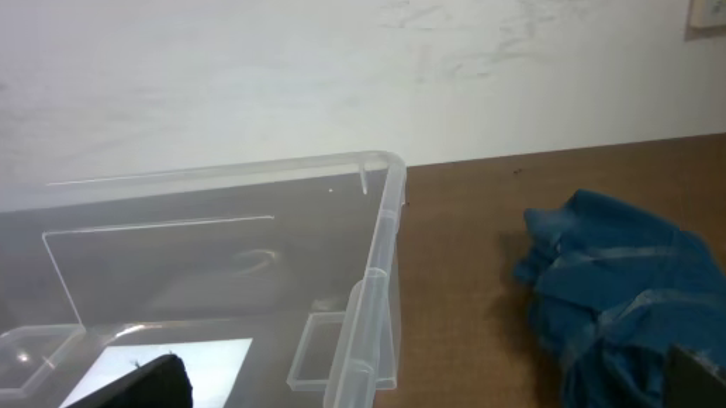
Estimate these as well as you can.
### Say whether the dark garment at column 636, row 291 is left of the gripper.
no

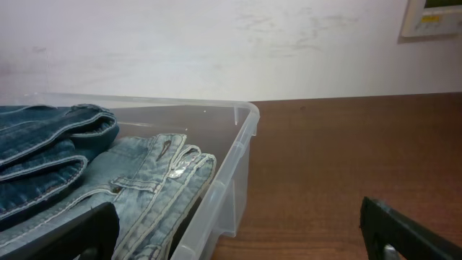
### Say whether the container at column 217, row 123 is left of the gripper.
yes

